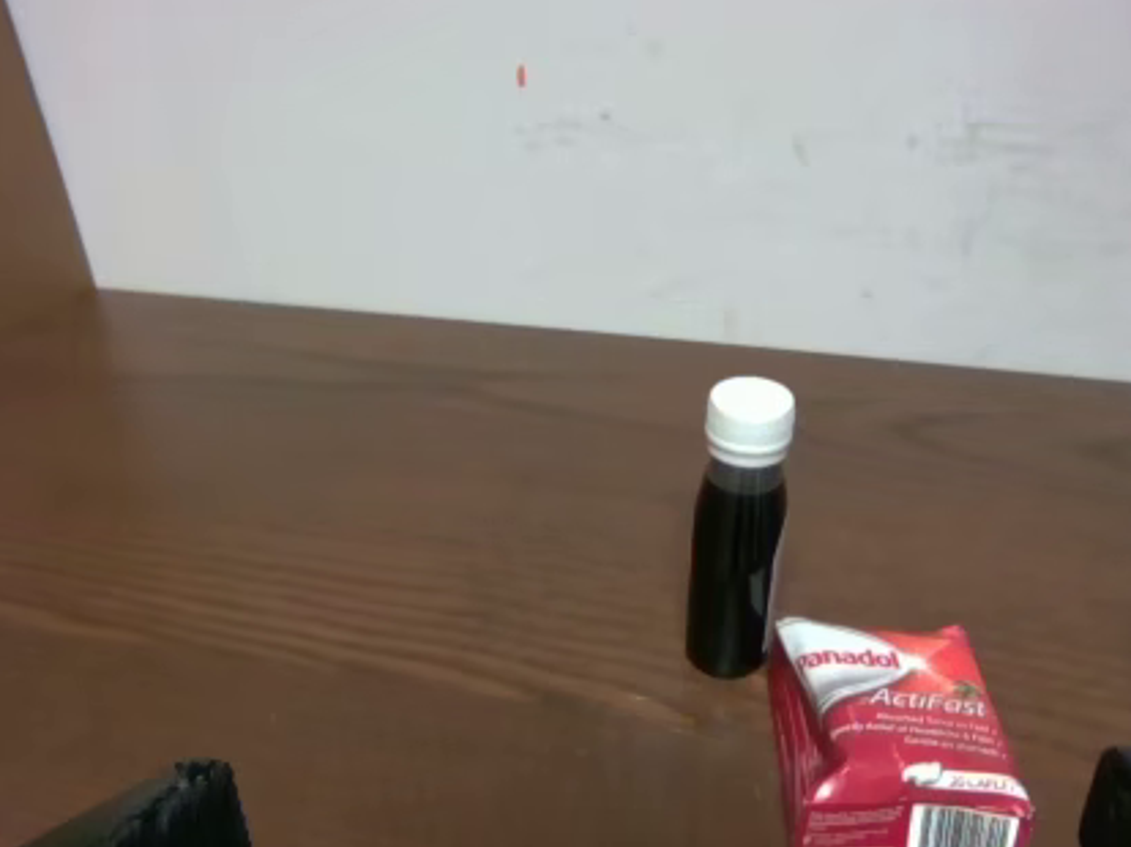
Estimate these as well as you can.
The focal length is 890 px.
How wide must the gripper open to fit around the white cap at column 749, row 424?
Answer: 2.9 cm.
